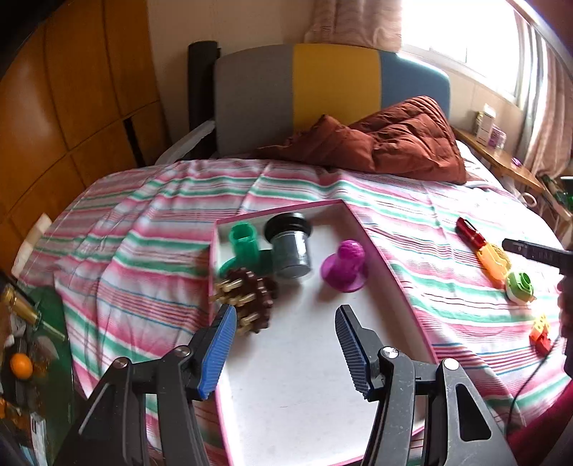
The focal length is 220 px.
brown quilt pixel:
x=390, y=143
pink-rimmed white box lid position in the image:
x=384, y=267
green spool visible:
yes
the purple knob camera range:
232 mm
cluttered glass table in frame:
no
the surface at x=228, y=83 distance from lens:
771 mm
